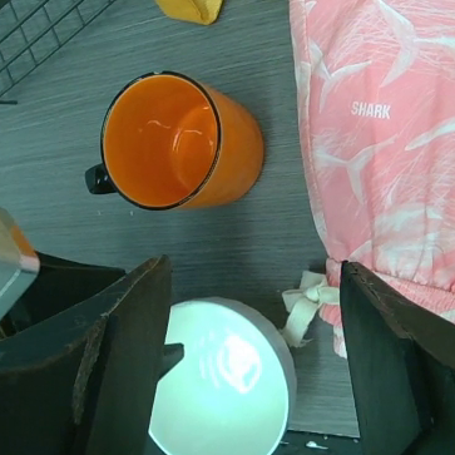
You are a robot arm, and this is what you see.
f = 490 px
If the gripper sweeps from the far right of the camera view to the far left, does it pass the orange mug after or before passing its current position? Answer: after
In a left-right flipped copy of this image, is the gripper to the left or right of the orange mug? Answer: left
